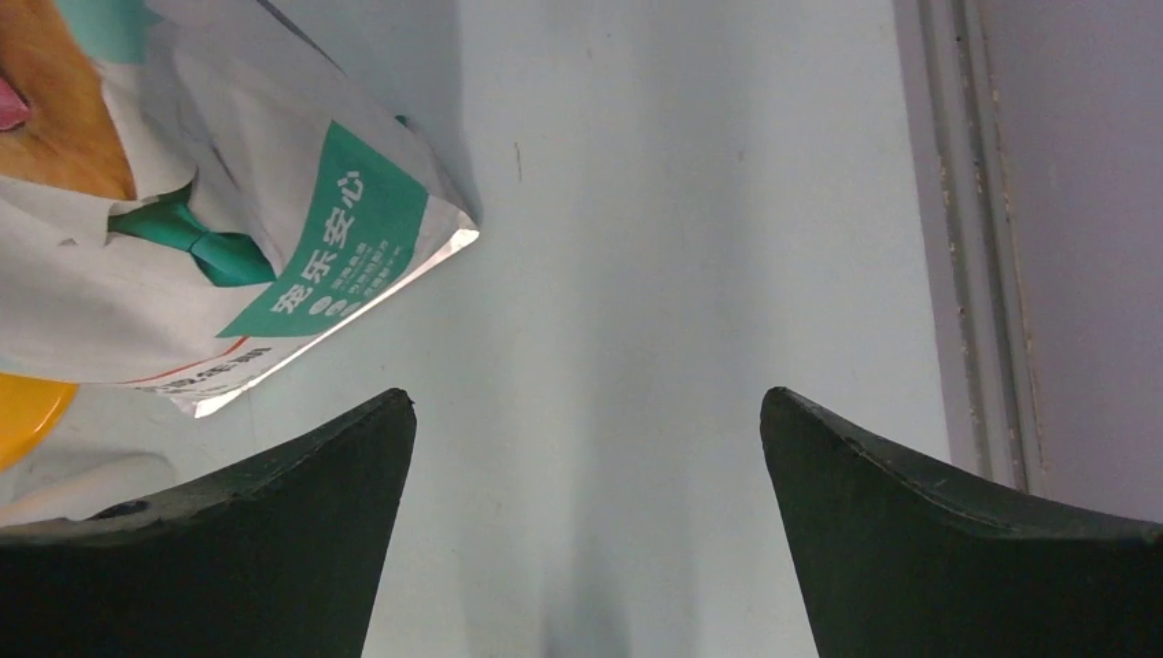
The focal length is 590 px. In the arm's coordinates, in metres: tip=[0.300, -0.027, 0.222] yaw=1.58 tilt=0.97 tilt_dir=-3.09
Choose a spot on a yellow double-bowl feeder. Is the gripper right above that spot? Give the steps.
Yellow double-bowl feeder: at (34, 398)
Spot straight below the gripper: (611, 390)
Gap right in the picture ≈ -0.364 m
Gap up in the picture ≈ -0.004 m
Picture right, in the arm's axes = (cos(yaw), sin(yaw)) = (cos(1.58), sin(1.58)) = (-0.009, 1.000)
Picture up, in the arm's axes = (-sin(yaw), cos(yaw)) = (-1.000, -0.009)
Move = gap right × picture right + gap up × picture up = -0.364 × (-0.009, 1.000) + (-0.004) × (-1.000, -0.009) = (0.007, -0.364) m
Target = tip + move = (0.300, -0.027) + (0.007, -0.364) = (0.307, -0.391) m
Distance to move = √(0.007² + (-0.364)²) = 0.364 m
Lined up (within 0.02 m)? 0.364 ≥ 0.02, so no
